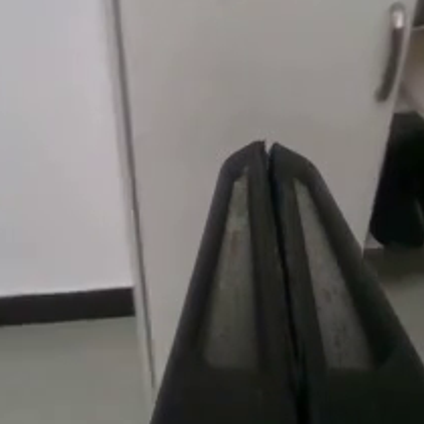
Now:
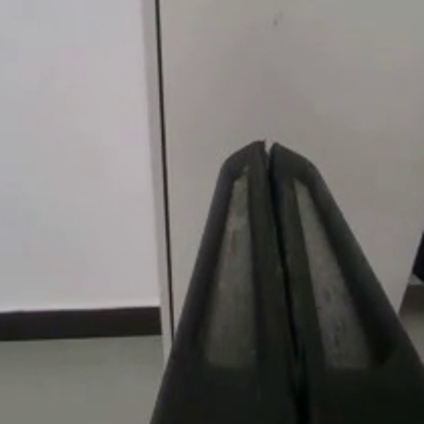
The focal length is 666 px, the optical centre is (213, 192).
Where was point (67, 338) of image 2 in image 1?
[47, 321]
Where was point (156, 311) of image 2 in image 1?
[129, 293]
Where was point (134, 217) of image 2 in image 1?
[107, 198]
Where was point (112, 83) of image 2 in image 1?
[80, 67]
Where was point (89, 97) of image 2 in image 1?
[59, 82]
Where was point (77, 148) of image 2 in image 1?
[49, 132]
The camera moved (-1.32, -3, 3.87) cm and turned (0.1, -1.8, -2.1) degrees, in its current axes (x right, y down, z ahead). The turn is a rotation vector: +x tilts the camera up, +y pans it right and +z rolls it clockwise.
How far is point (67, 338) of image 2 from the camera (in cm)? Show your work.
In image 1: (47, 321)
Lens distortion: small
With the camera's turn undone = (47, 321) rotated by (-0.1, 1.8, 2.1) degrees = (64, 316)
Disparity in y = 316 - 338 = -22 px
Pixels from centre = 316 - 192 = 124 px
Depth = (focal length · move down - pixels from centre · move ahead) / disparity = (666 · (-3) - 124 · 3.87) / (-22) = (-1998 - 479.88) / (-22) = -2477.88 / (-22) = 112.6 cm
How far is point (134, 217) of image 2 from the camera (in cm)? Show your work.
In image 1: (107, 198)
Lens distortion: small
With the camera's turn undone = (107, 198) rotated by (-0.1, 1.8, 2.1) degrees = (128, 196)
Disparity in y = 196 - 217 = -21 px
Pixels from centre = 196 - 192 = 4 px
Depth = (focal length · move down - pixels from centre · move ahead) / disparity = (666 · (-3) - 4 · 3.87) / (-21) = (-1998 - 15.48) / (-21) = -2013.48 / (-21) = 95.9 cm
